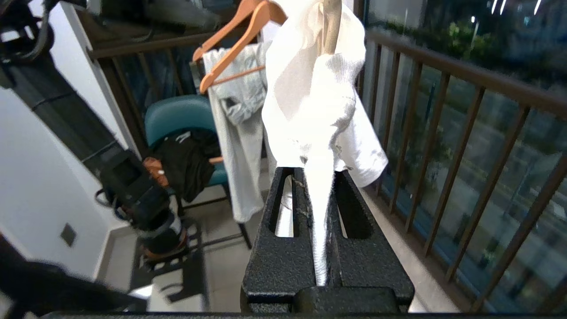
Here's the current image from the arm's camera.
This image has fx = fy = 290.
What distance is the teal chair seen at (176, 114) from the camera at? 1525 mm or so.
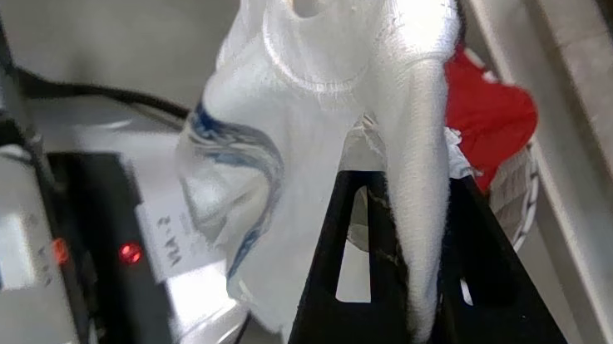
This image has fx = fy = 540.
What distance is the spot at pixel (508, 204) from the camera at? 606 mm or so.
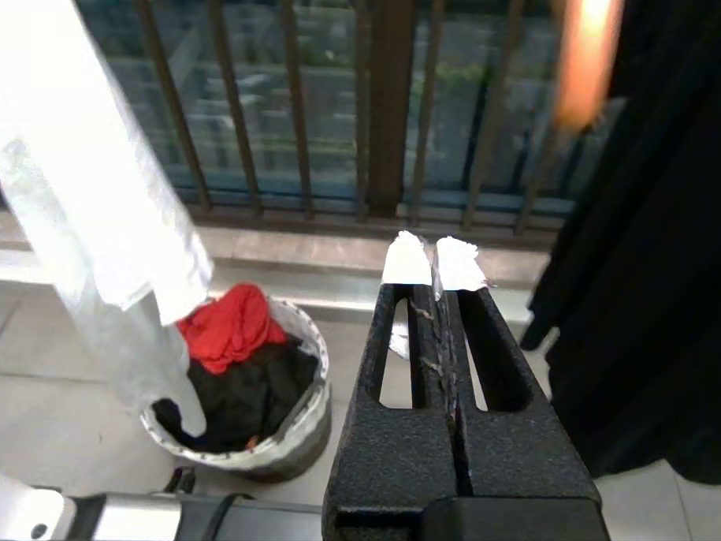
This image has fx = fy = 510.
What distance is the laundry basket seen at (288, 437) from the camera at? 954 mm or so.
